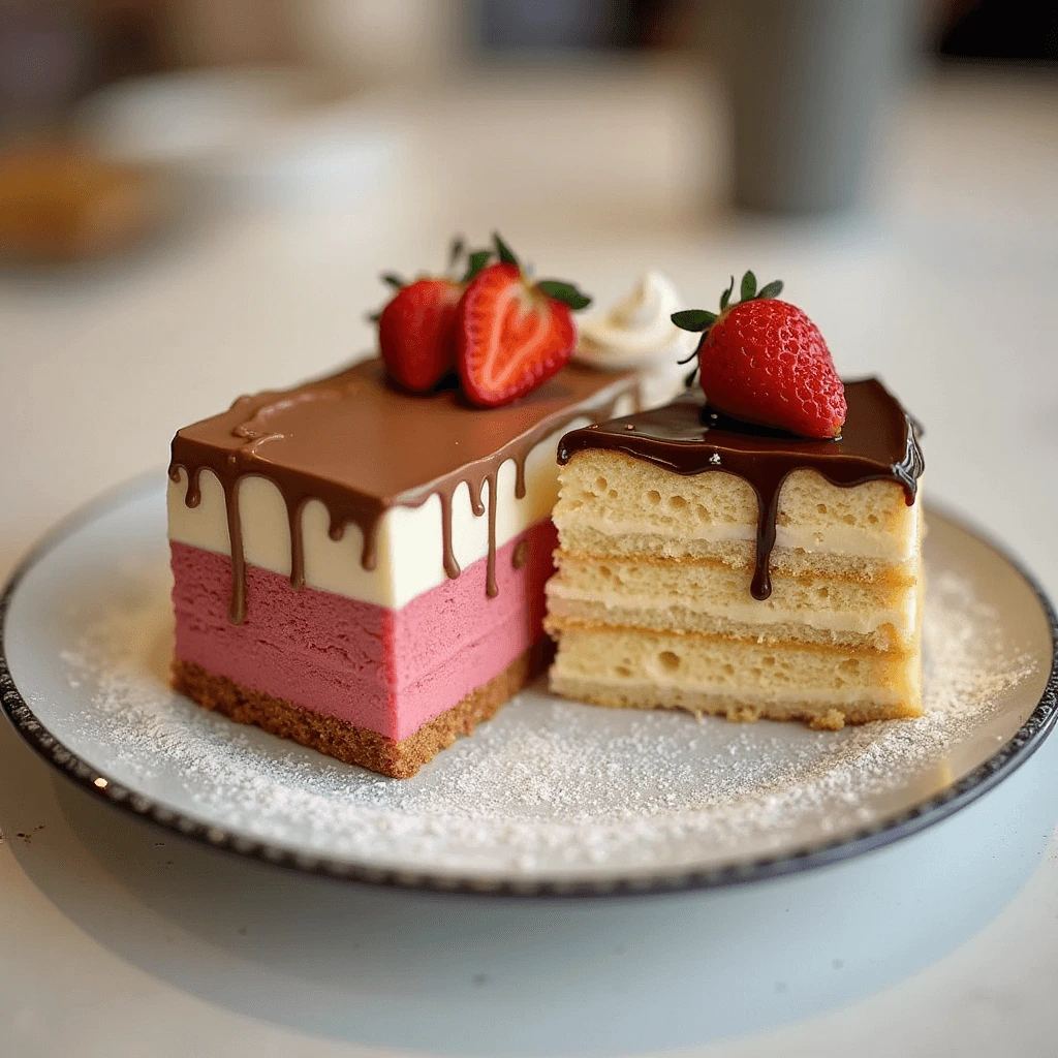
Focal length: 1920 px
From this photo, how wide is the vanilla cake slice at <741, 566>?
about 7.4 cm
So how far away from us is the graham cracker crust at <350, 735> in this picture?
about 38.3 cm
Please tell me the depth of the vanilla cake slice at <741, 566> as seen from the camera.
about 39.4 cm
